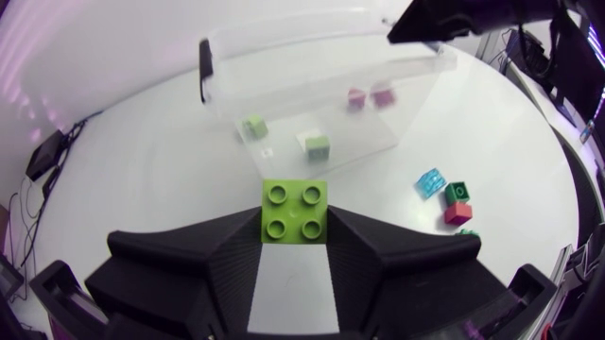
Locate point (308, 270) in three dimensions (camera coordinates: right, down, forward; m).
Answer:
(0.017, 0.134, 0.221)

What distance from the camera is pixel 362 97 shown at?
0.196 m

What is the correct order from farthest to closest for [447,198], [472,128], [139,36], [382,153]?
1. [139,36]
2. [472,128]
3. [382,153]
4. [447,198]

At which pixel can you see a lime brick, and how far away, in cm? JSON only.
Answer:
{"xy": [294, 208], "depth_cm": 10.2}

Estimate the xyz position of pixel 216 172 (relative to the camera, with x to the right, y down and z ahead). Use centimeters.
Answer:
(-11.9, 2.8, 31.2)

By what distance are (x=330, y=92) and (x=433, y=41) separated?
10.6 centimetres

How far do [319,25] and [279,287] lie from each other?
0.359 m

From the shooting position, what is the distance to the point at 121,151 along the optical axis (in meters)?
0.356

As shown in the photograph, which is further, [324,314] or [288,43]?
[288,43]

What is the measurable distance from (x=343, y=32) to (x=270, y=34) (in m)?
0.121

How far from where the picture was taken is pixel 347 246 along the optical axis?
6.7cm

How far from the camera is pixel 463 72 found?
495 millimetres

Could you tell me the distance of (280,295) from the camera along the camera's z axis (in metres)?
0.204

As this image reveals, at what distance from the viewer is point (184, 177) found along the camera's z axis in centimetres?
31.0

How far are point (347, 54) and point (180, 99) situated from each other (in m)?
0.381

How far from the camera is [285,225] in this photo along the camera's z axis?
0.321ft

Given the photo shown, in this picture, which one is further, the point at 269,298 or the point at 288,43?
the point at 288,43

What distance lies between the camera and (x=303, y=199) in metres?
0.101
